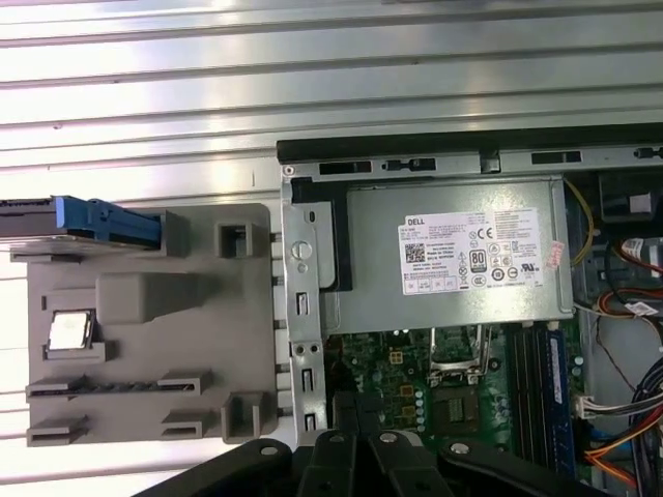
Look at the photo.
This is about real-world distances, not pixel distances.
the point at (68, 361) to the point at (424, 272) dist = 32.0 centimeters
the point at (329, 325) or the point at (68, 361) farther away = The point at (68, 361)
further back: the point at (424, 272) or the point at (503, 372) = The point at (503, 372)
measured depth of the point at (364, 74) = 38.5 centimeters
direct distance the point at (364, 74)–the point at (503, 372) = 30.2 centimeters
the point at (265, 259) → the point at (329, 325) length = 16.7 centimeters
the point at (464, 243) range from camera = 22.2 centimeters
